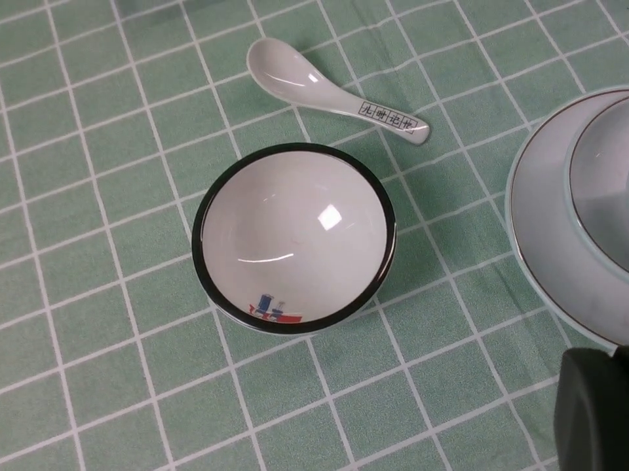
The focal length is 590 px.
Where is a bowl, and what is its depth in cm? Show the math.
Location: (295, 226)
Opposite edges: (192, 239), (395, 239)
Span in pixels = 395 - 192 = 203 px
True span ≈ 11.2 cm
Distance from the camera = focal length × true span / span in pixels = 590 × 11.2 / 203 = 32.6 cm
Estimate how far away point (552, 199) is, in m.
0.375
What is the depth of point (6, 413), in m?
0.349
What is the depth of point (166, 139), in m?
0.410
